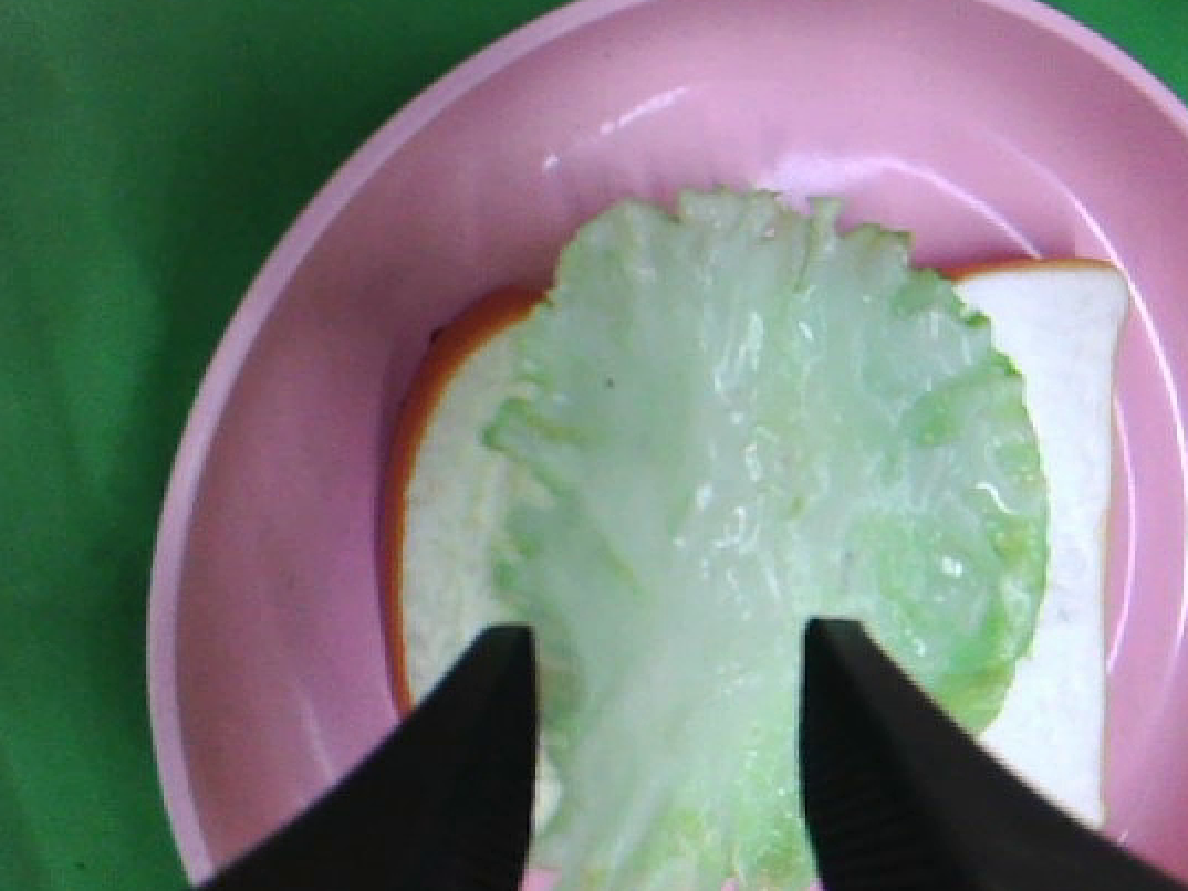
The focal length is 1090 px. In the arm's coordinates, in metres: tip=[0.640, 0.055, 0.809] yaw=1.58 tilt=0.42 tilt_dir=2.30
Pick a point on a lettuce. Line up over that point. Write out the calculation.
Lettuce: at (764, 427)
Spot straight below the gripper: (567, 603)
Error right in the image ≈ 0.031 m
Error up in the image ≈ 0.026 m
Image right, in the arm's axes = (cos(yaw), sin(yaw)) = (cos(1.58), sin(1.58)) = (-0.009, 1.000)
Image up, in the arm's axes = (-sin(yaw), cos(yaw)) = (-1.000, -0.009)
Move = error right × image right + error up × image up = 0.031 × (-0.009, 1.000) + 0.026 × (-1.000, -0.009) = (-0.026, 0.031) m
Target = tip + move = (0.640, 0.055) + (-0.026, 0.031) = (0.614, 0.086) m
Length of the move = √((-0.026)² + 0.031²) = 0.040 m
Lined up already (within 0.02 m)? 0.040 ≥ 0.02, so no
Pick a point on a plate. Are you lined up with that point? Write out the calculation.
Plate: at (901, 87)
Spot straight below the gripper: (567, 603)
Error right in the image ≈ 0.062 m
Error up in the image ≈ 0.082 m
Image right, in the arm's axes = (cos(yaw), sin(yaw)) = (cos(1.58), sin(1.58)) = (-0.009, 1.000)
Image up, in the arm's axes = (-sin(yaw), cos(yaw)) = (-1.000, -0.009)
Move = error right × image right + error up × image up = 0.062 × (-0.009, 1.000) + 0.082 × (-1.000, -0.009) = (-0.083, 0.061) m
Target = tip + move = (0.640, 0.055) + (-0.083, 0.061) = (0.557, 0.116) m
Length of the move = √((-0.083)² + 0.061²) = 0.103 m
Lined up (within 0.02 m)? 0.103 ≥ 0.02, so no
